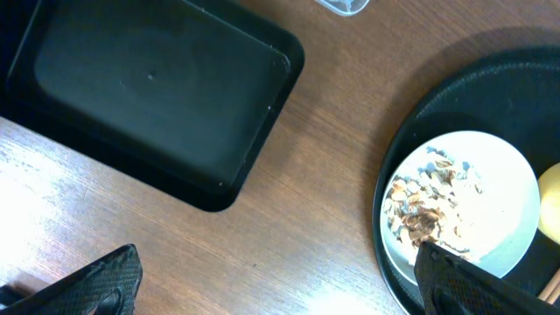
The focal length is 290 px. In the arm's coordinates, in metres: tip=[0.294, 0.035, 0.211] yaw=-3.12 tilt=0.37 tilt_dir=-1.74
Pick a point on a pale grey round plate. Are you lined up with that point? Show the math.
Pale grey round plate: pixel (503, 210)
Going straight down, the gripper lands at: (265, 169)
Error right in the image ~ 0.283 m
Error up in the image ~ -0.048 m
Image right, in the arm's axes = (cos(yaw), sin(yaw)) = (cos(-3.12), sin(-3.12)) = (-1.000, -0.022)
Image up, in the arm's axes = (-sin(yaw), cos(yaw)) = (0.022, -1.000)
Move = error right * image right + error up * image up = 0.283 * (-1.000, -0.022) + (-0.048) * (0.022, -1.000) = (-0.284, 0.042) m
New position = tip + move = (0.294, 0.035) + (-0.284, 0.042) = (0.010, 0.077) m
Distance to move = sqrt((-0.284)**2 + 0.042**2) = 0.287 m
Lined up (within 0.02 m)? 0.287 >= 0.02, so no
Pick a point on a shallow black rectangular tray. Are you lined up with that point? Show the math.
Shallow black rectangular tray: pixel (150, 87)
Going straight down, the gripper lands at: (265, 169)
Error right in the image ~ -0.122 m
Error up in the image ~ 0.088 m
Image right, in the arm's axes = (cos(yaw), sin(yaw)) = (cos(-3.12), sin(-3.12)) = (-1.000, -0.022)
Image up, in the arm's axes = (-sin(yaw), cos(yaw)) = (0.022, -1.000)
Move = error right * image right + error up * image up = -0.122 * (-1.000, -0.022) + 0.088 * (0.022, -1.000) = (0.124, -0.085) m
New position = tip + move = (0.294, 0.035) + (0.124, -0.085) = (0.418, -0.050) m
Distance to move = sqrt(0.124**2 + (-0.085)**2) = 0.150 m
Lined up (within 0.02 m)? 0.150 >= 0.02, so no
